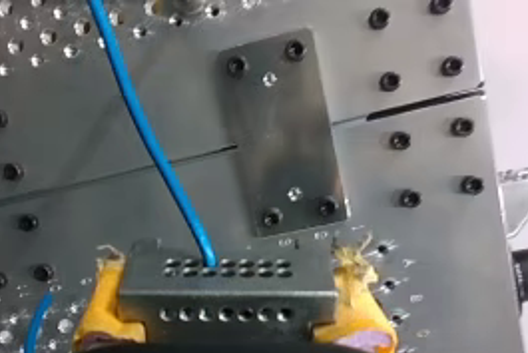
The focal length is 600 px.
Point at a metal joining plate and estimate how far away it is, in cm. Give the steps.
Pixel: (279, 128)
Edges: (260, 39), (298, 227)
Span in the image = √((298 − 260)² + (227 − 39)²) = 192 px
True span ≈ 10.3 cm
Distance from the camera = focal length × true span ÷ span in the image = 600 × 10.3 ÷ 192 = 32.2 cm
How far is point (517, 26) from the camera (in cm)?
32.4
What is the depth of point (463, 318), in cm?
33.7
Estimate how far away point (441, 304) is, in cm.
33.7
